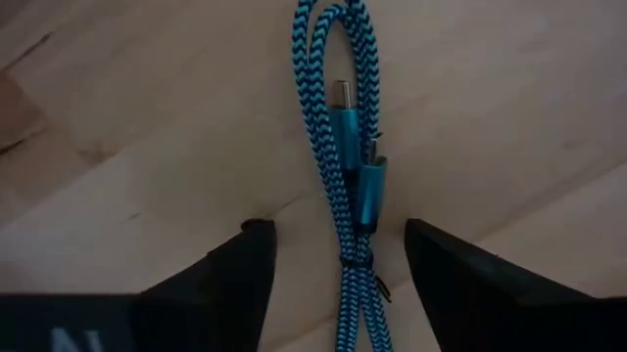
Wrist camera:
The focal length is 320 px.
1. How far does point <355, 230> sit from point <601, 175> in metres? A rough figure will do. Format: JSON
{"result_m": 0.09}
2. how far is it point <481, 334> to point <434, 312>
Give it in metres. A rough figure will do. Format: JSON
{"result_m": 0.02}
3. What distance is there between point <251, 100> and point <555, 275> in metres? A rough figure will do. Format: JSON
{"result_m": 0.14}
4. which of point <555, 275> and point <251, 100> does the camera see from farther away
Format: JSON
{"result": "point <555, 275>"}
